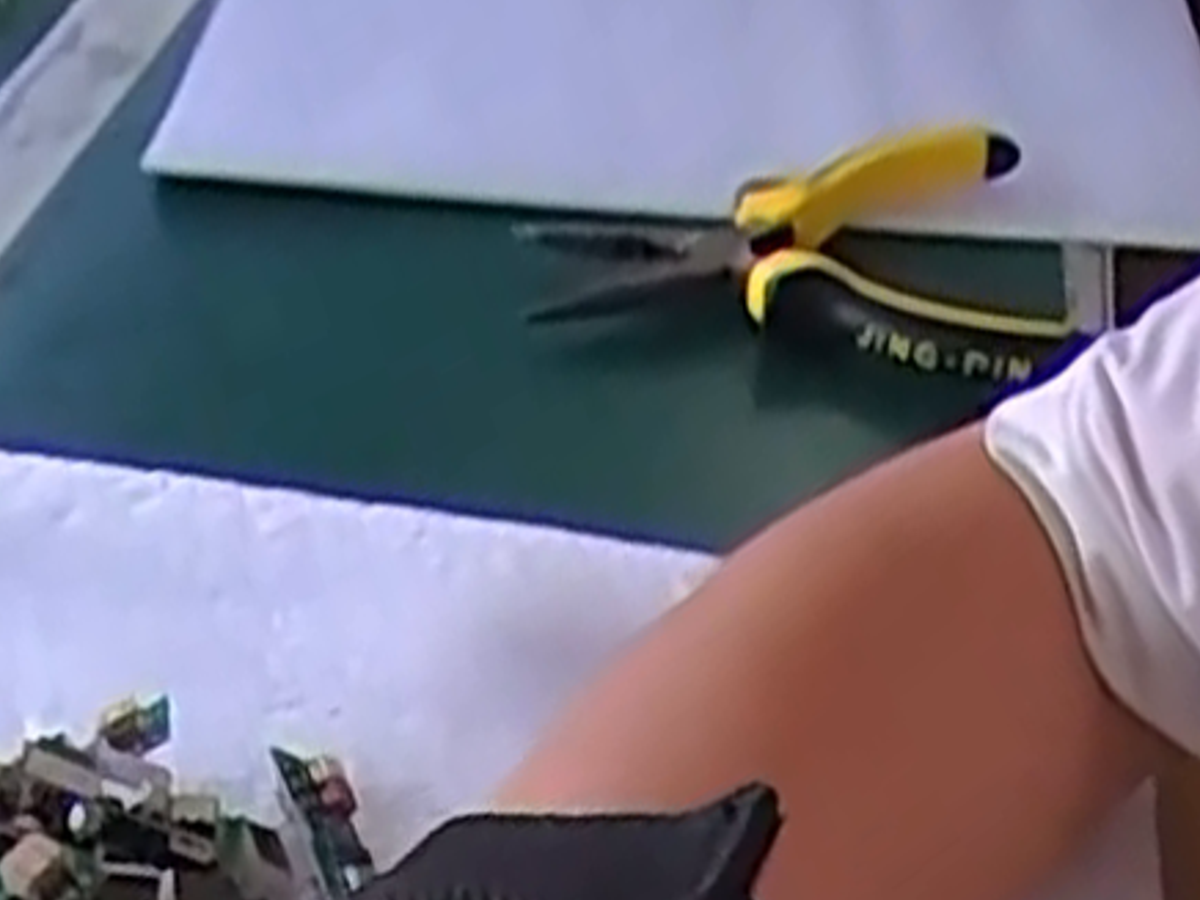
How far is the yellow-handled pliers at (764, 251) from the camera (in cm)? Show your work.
Opposite edges: (514, 227), (1018, 162)
True span parallel to the image plane ≈ 13.6 cm
Span in pixels = √((1018 − 514)² + (227 − 162)²) = 508 px
Focal length ≈ 2010 px
Depth = focal length × true span ÷ span in pixels = 2010 × 13.6 ÷ 508 = 53.8 cm
